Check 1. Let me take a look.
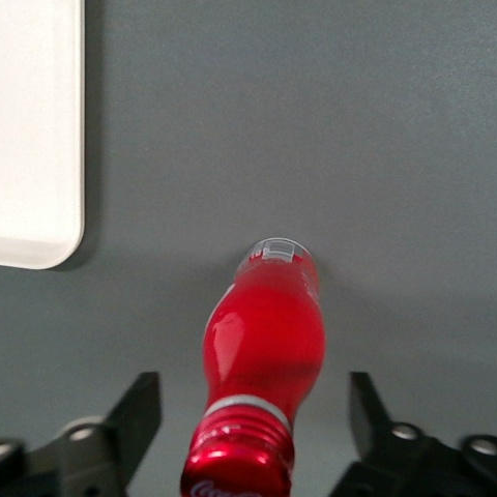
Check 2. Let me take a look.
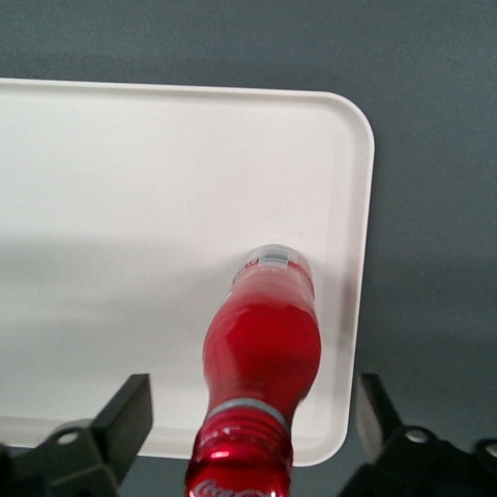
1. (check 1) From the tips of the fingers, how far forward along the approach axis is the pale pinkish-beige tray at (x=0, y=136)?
12.1 centimetres
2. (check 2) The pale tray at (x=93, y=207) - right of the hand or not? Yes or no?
no
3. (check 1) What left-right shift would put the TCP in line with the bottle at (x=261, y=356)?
0.5 centimetres to the right
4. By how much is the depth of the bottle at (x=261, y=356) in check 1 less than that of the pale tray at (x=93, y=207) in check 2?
13.4 centimetres
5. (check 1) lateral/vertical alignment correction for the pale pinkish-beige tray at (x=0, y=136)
17.3 centimetres to the left; 11.3 centimetres up
